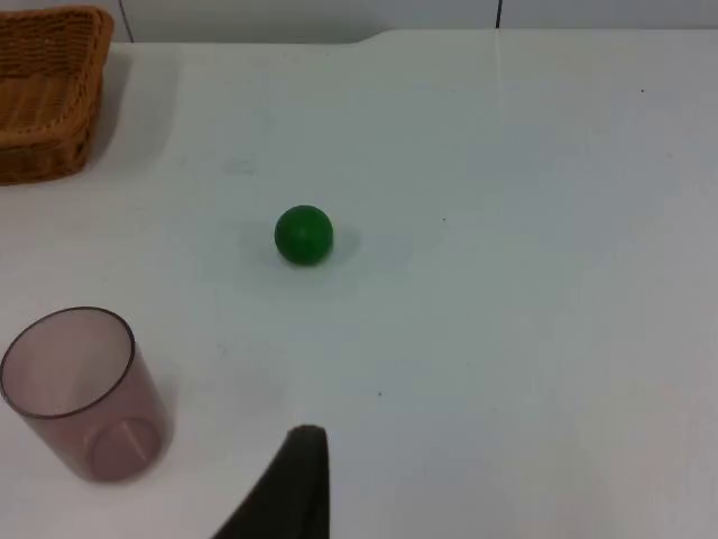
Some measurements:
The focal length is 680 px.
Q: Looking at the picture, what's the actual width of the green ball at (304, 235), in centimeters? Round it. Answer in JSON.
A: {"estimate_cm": 4}
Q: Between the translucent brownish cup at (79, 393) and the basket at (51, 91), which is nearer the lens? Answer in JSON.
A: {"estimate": "translucent brownish cup"}
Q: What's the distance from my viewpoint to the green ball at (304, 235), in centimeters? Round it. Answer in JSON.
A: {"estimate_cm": 51}
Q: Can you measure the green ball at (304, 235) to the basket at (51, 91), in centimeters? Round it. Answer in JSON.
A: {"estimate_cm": 35}
